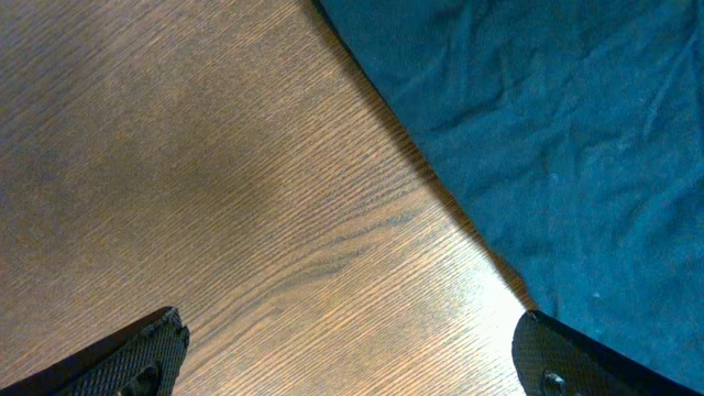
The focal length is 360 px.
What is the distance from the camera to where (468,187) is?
19.1 centimetres

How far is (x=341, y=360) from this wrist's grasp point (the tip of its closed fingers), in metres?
0.14

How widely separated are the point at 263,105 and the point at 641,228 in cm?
22.0

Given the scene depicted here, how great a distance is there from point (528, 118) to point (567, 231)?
0.214ft

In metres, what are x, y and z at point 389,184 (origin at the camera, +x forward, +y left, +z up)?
(0.209, -0.024, 0.007)

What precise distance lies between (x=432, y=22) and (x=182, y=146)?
15.7cm

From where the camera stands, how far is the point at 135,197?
212 millimetres

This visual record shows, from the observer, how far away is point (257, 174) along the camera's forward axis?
0.21 metres

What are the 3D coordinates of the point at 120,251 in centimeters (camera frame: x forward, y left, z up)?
(21.3, 13.8, -3.3)

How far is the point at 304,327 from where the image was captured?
0.701ft

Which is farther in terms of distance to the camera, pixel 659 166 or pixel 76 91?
pixel 76 91

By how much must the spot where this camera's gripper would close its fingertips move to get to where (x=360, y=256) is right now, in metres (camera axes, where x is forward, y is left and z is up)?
(0.116, -0.007, -0.001)

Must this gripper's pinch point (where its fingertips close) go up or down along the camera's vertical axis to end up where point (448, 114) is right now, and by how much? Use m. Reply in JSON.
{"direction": "up", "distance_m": 0.078}

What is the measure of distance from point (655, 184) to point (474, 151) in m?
0.10

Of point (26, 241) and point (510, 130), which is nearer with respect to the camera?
point (510, 130)

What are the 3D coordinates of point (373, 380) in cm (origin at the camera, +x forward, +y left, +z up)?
(21.5, -1.5, -11.1)

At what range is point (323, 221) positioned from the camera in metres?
0.21

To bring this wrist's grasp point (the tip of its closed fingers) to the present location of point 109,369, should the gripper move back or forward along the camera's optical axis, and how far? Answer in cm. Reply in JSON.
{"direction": "back", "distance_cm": 2.8}

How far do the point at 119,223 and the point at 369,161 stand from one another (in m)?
0.15

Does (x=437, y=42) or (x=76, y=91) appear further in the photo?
(x=76, y=91)

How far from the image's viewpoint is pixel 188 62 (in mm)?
207

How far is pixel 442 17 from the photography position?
0.18m

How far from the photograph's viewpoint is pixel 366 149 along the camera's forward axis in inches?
8.18

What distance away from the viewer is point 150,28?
8.14 inches

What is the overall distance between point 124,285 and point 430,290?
0.604ft
